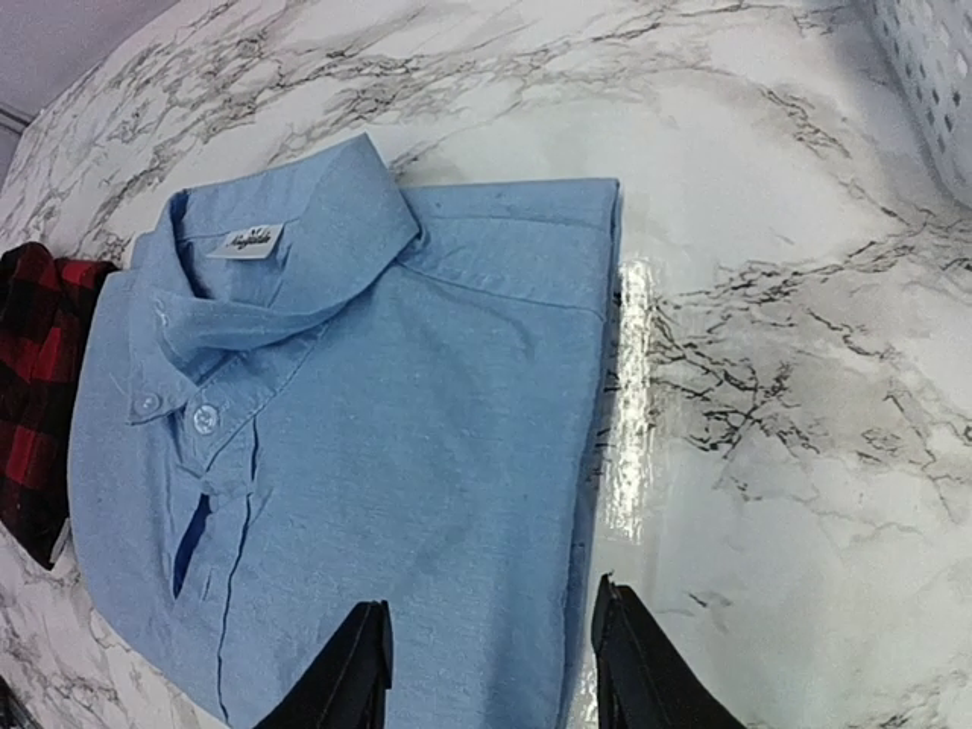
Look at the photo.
Query: in the image, relative to the blue shirt at pixel (336, 421), is the plaid shirt at pixel (49, 295) left or right?
Result: Left.
Query: camera-relative depth of the plaid shirt at pixel (49, 295) versus the collar: farther or closer?
Result: Farther.
Query: Moving the collar horizontally to reach the plaid shirt at pixel (49, 295): right or left?
Result: Left.
Query: Compared to the blue shirt at pixel (336, 421), which way vertically is the collar in the image, down or up?
Result: Up.
Query: Does the blue shirt at pixel (336, 421) lie farther from the camera than the plaid shirt at pixel (49, 295), or closer to it?
Result: Closer.
